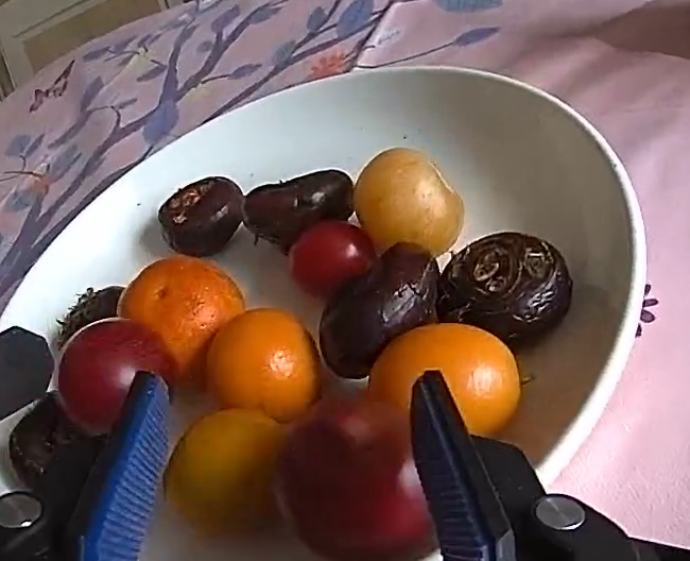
<question>Give an estimate of the distance between the surface at (441, 473) and the surface at (45, 485). (Unit: cm) A rough figure will do.</question>
<answer>Around 6 centimetres.</answer>
<question>Please tell me the depth of the surface at (510, 282) as seen from the camera. (Unit: cm) A rough figure will do.</question>
<answer>Around 19 centimetres.</answer>
<question>depth of the surface at (441, 473)
(Unit: cm) A rough figure will do.</question>
<answer>Around 10 centimetres.</answer>
<question>Does the gap between the lens and the surface at (550, 148) exceed 10 centimetres?</question>
<answer>Yes.</answer>
<question>What's the distance to the surface at (401, 559) from the camera position (cm)? A rough figure will do.</question>
<answer>Around 15 centimetres.</answer>
<question>How far is the surface at (45, 485) from me, looking through this camera (cm)? A rough figure will do.</question>
<answer>Around 9 centimetres.</answer>
<question>Pick the farther one: the surface at (42, 489) or the surface at (219, 264).</question>
<answer>The surface at (219, 264).</answer>
